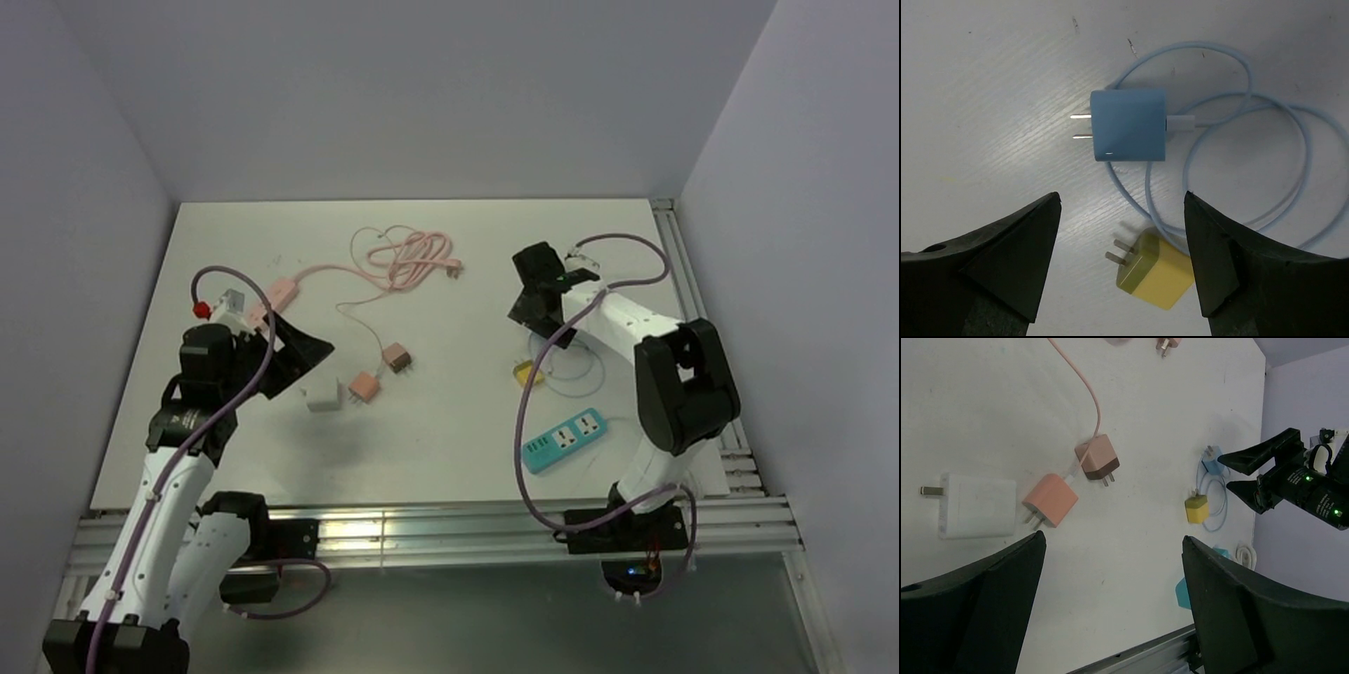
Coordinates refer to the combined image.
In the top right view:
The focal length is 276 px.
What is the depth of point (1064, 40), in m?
0.169
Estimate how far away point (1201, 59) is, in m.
0.163
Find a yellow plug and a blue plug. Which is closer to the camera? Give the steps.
Yellow plug: at (1155, 269), depth ≈ 18.5 cm
Blue plug: at (1129, 125), depth ≈ 15.1 cm
Compare the depths: 15.1 < 18.5
Closer: blue plug
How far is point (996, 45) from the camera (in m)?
0.174
